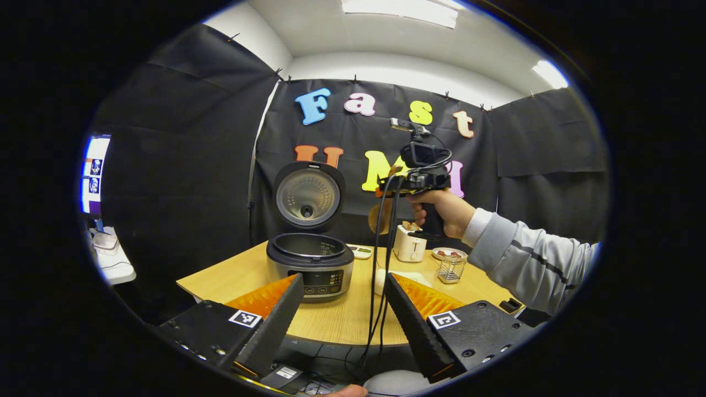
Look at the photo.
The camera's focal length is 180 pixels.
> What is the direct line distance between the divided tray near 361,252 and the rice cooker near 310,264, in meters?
0.480 m
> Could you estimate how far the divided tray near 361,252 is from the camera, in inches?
30.5 in
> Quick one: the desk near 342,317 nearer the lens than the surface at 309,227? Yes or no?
Yes
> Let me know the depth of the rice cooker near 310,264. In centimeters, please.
32.9 cm
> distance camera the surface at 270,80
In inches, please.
35.4 in
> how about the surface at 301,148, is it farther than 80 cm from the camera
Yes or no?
Yes
